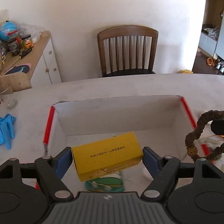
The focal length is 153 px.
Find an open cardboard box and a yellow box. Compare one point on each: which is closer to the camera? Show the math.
Open cardboard box: at (121, 118), depth ≈ 34.0 cm
Yellow box: at (108, 155), depth ≈ 14.3 cm
Comparison: 14.3 < 34.0
Closer to the camera: yellow box
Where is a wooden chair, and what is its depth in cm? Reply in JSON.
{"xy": [127, 51], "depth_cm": 108.1}
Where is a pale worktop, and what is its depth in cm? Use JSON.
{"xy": [129, 85], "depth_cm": 50.5}
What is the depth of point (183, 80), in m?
0.521
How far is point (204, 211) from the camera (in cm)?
4.0
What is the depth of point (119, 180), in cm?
25.1
